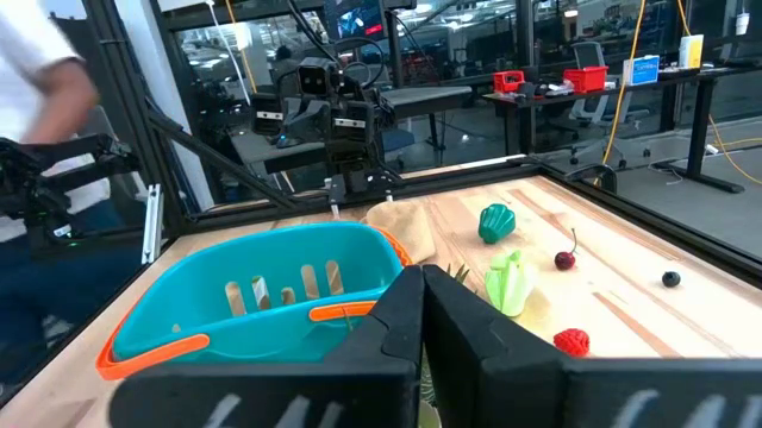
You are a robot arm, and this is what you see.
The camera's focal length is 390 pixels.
Q: To approach the slotted teal tupperware @ (183, 309) from the side away from the red toy strawberry @ (573, 339), do I come in from the left or right, in the camera view?
A: left
Q: If the photo is revealed on screen with an upward wipe, which of the red toy strawberry @ (573, 339) or the cherry @ (564, 259) shows up first?
A: the red toy strawberry
Q: To approach the red toy strawberry @ (573, 339) from its side facing away from the gripper, should you come in from the right or left, in the camera's view?
A: right
Q: Counting pixel columns from the left edge, does the cherry @ (564, 259) come before the middle column?
A: no
Q: Bucketing x into two bins where bin 0 is the left half, which does the slotted teal tupperware @ (183, 309) fall in, column 1 or column 0?
A: column 0
